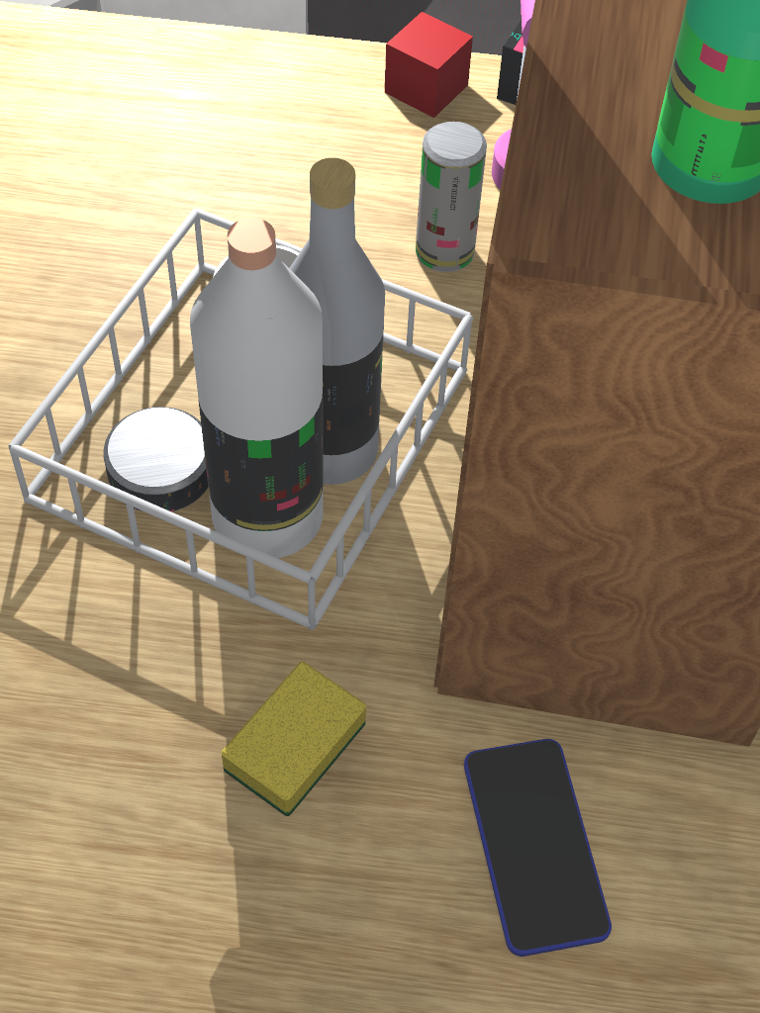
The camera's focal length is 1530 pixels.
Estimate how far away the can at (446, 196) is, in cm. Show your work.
True size ≈ 5.1 cm
Opposite edges: (420, 194), (480, 199)
Apparent size = √((480 − 420)² + (199 − 194)²) = 60 px
Distance = focal length × true size ÷ apparent size = 1530 × 5.1 ÷ 60 = 130.0 cm
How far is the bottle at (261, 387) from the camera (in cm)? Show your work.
True size ≈ 8.5 cm
Opposite edges: (197, 388), (322, 387)
Apparent size = √((322 − 197)² + (388 − 387)²) = 125 px
Distance = focal length × true size ÷ apparent size = 1530 × 8.5 ÷ 125 = 104.0 cm
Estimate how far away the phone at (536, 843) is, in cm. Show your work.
True size ≈ 14.9 cm
Opposite edges: (513, 744), (562, 949)
Apparent size = √((562 − 513)² + (949 − 744)²) = 211 px
Distance = focal length × true size ÷ apparent size = 1530 × 14.9 ÷ 211 = 108.0 cm
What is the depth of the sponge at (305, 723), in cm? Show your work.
True size ≈ 9.6 cm
Opposite edges: (250, 790), (337, 685)
Apparent size = √((337 − 250)² + (790 − 685)²) = 136 px
Distance = focal length × true size ÷ apparent size = 1530 × 9.6 ÷ 136 = 108.0 cm
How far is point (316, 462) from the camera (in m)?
1.122
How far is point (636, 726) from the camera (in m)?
1.114
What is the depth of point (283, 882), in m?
1.042
